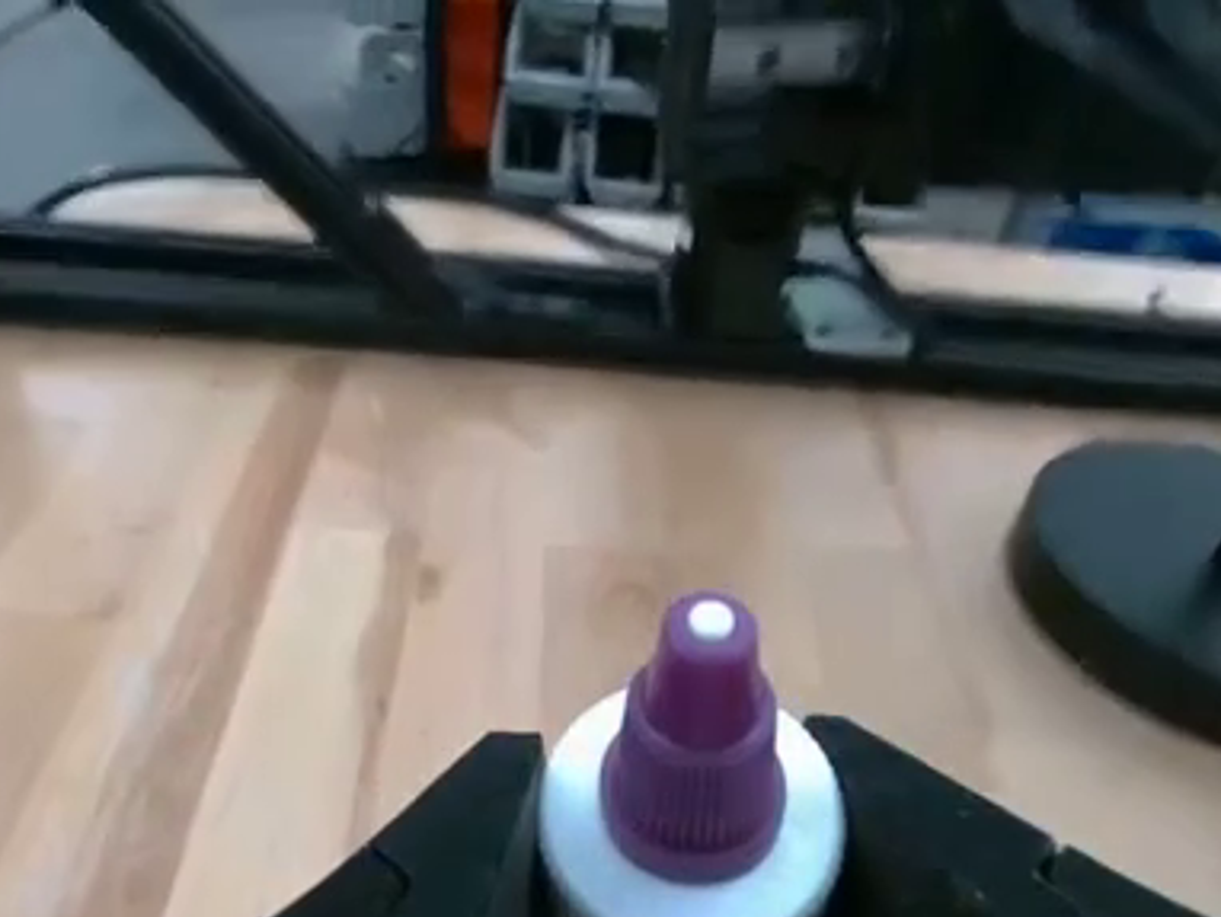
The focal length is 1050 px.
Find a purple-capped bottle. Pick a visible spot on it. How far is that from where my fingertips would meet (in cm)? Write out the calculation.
Where the fingertips would meet: at (676, 757), depth ≈ 10.9 cm
Purple-capped bottle: at (692, 819), depth ≈ 8.1 cm
Forward = object depth - fingertip depth = 8.1 - 10.9 = -2.8 cm
Right of the fingertips ≈ -0.1 cm
Down from the fingertips ≈ 0.0 cm
Straight-line distance = √(forward² + right² + down²) = √((-2.8)² + (-0.1)² + 0.0²) = 2.8 cm
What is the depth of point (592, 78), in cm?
182.9
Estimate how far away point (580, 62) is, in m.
1.86
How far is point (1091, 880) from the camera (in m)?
0.07
